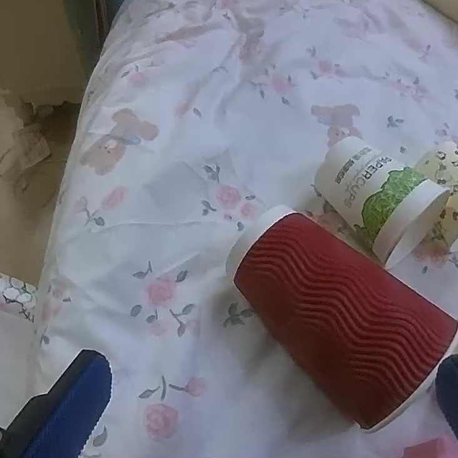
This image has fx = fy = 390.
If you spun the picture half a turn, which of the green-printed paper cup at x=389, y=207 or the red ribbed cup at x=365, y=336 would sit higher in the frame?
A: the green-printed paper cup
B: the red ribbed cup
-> B: the red ribbed cup
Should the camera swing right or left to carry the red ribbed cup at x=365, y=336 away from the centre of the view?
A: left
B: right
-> A: left
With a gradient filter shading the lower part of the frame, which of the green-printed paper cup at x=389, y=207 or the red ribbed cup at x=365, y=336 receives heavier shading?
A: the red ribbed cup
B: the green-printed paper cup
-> A: the red ribbed cup
